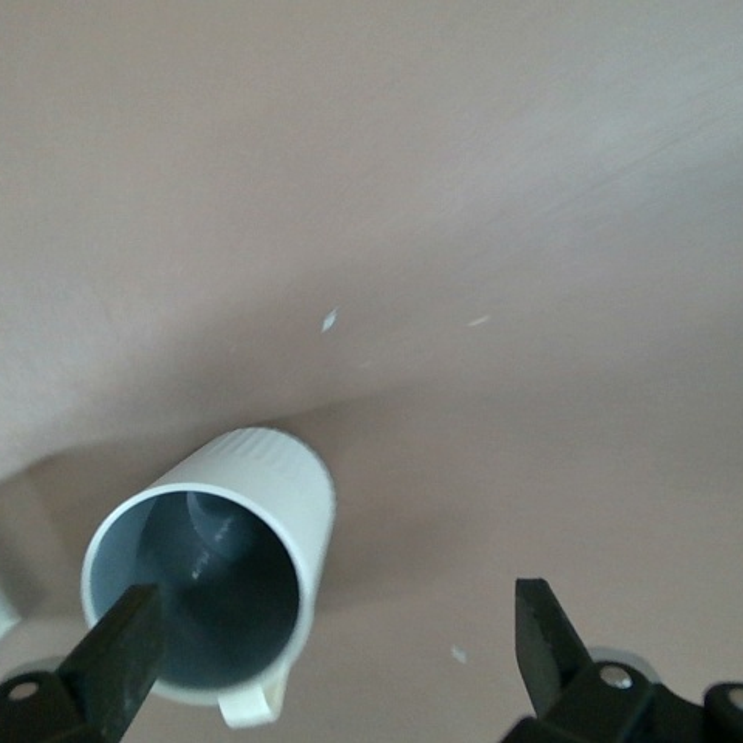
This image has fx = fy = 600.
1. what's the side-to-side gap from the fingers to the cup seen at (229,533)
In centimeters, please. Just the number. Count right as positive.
-6.0
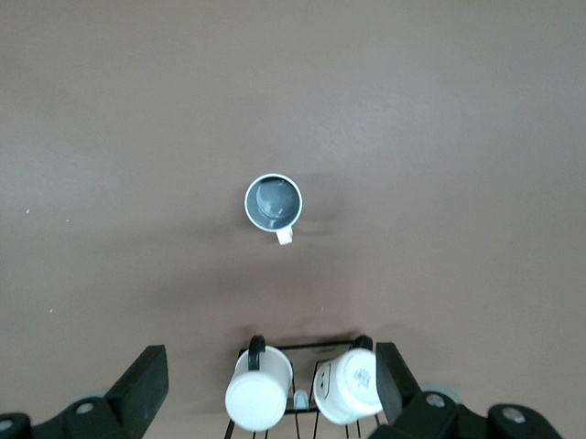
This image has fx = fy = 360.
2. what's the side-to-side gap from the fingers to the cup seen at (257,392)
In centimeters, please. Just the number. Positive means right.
-3.8
